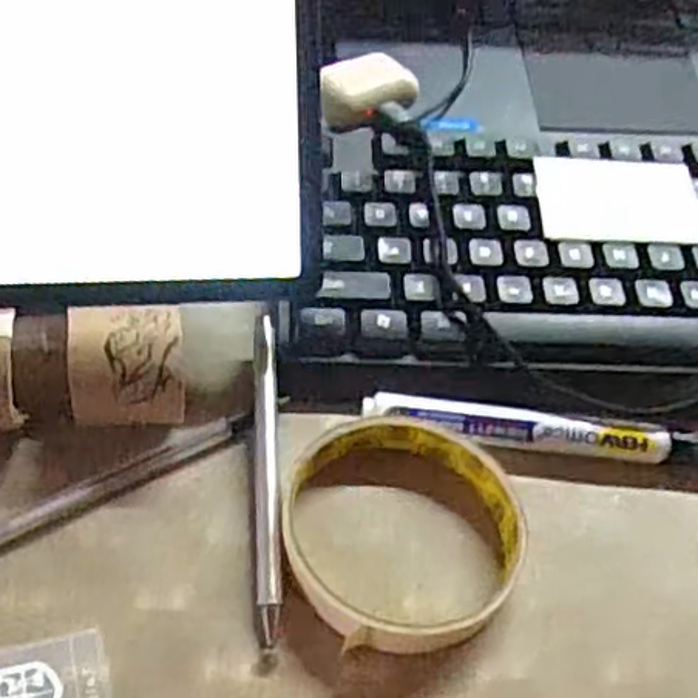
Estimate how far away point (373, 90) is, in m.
0.41
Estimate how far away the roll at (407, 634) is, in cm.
30.9
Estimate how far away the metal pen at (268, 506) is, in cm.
32.0
